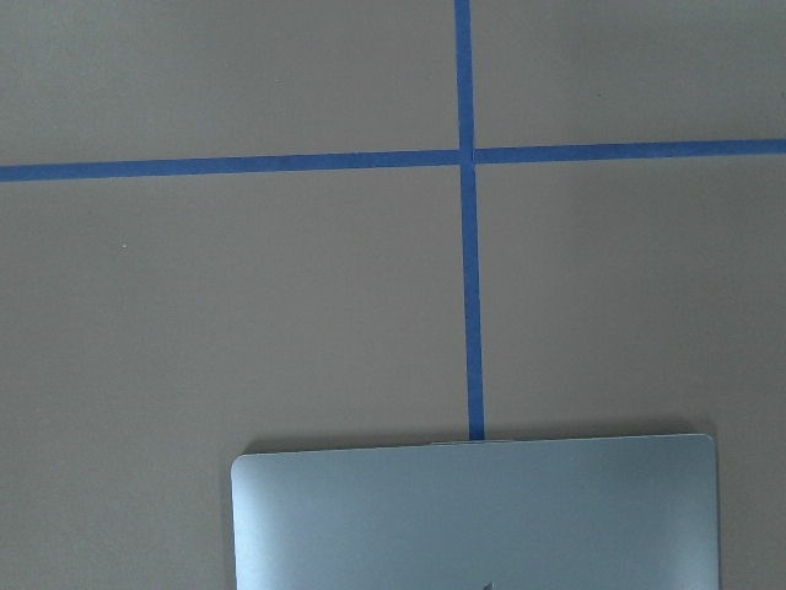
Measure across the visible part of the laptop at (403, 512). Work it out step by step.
Actual size ≈ 30.5 cm
Opposite edges: (233, 512), (716, 512)
Apparent size = 716 - 233 = 483 px
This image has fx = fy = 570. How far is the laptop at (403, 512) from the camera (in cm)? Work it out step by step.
Distance = focal length · actual size / apparent size = 570 · 30.5 / 483 = 36.0 cm
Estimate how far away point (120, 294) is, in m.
0.366
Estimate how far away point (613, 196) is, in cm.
36.6
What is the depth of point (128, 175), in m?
0.365
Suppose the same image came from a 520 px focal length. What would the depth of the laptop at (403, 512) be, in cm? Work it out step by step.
Distance = focal length · actual size / apparent size = 520 · 30.5 / 483 = 32.8 cm
